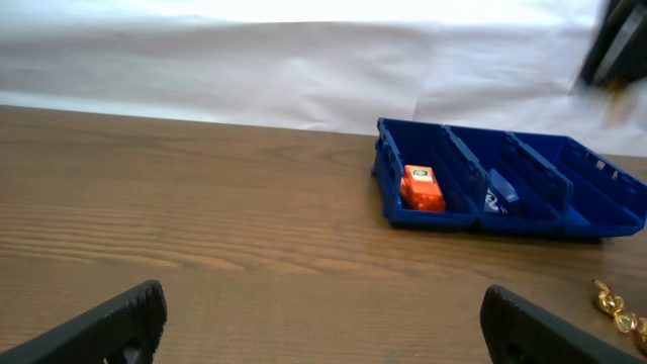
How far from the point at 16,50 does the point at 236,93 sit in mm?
364

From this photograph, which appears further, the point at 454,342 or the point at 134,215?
the point at 134,215

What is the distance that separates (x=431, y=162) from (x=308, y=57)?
0.27 metres

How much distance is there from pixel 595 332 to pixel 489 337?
12.29 inches

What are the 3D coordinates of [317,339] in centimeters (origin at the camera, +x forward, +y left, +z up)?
(26.8, -0.1, -12.8)

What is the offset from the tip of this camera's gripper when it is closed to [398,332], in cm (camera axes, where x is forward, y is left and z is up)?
(18.3, -7.0, -9.2)

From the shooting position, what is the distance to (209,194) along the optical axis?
0.42 metres

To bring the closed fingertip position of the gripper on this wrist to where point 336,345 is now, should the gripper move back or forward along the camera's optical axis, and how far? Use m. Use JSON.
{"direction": "forward", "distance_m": 0.168}

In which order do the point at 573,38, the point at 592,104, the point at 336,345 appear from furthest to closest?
the point at 592,104 > the point at 573,38 > the point at 336,345

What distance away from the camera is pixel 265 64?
0.56m

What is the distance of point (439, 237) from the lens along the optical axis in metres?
0.39

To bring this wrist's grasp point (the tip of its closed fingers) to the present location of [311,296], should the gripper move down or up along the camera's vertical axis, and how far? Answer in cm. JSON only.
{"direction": "down", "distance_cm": 7.0}

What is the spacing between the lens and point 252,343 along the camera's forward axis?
259mm

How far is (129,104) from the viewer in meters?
0.60

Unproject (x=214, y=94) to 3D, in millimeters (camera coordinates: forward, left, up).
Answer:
(588, 183, 159)

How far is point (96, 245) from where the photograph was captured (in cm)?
33.0

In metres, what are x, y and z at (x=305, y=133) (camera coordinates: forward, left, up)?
(0.614, 0.020, 0.092)

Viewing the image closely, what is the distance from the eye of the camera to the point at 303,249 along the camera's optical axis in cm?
35.5

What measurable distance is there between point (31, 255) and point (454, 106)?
0.63 meters

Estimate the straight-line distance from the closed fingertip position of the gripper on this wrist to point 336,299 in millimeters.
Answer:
219

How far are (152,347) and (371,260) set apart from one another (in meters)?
0.28

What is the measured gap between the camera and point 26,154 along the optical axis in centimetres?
45.9

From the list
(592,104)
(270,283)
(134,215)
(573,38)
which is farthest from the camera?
(592,104)

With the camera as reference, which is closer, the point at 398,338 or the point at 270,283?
the point at 398,338

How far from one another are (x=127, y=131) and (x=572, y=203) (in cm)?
69.7

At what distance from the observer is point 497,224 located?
1.256ft

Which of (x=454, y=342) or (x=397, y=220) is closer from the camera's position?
(x=454, y=342)
